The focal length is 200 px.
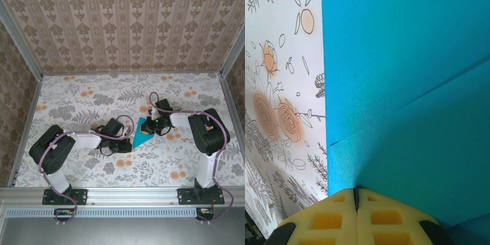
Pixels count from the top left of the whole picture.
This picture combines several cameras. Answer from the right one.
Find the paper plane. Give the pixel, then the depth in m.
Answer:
[420, 76], 0.055 m

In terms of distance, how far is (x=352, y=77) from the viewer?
0.071 m

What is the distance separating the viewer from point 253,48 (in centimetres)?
12.4

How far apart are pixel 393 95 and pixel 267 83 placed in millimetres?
99

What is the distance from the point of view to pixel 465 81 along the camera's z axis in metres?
0.048

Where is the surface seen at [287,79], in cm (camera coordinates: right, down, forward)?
(-4.4, -2.3, 10.6)

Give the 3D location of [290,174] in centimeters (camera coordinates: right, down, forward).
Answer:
(-6.0, 4.1, 15.3)

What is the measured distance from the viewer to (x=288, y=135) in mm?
130

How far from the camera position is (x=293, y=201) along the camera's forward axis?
17.1 centimetres

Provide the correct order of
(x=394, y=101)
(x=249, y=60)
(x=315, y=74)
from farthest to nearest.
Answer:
(x=249, y=60), (x=315, y=74), (x=394, y=101)

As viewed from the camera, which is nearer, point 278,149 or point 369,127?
point 369,127

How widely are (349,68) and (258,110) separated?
4.71 inches

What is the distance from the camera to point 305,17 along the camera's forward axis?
0.258 feet

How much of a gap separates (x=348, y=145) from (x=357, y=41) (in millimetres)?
42

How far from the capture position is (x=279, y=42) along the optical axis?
3.88 inches

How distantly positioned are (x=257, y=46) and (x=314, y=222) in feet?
0.355

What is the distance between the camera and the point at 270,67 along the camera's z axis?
0.115 metres

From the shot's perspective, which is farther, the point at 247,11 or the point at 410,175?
the point at 247,11
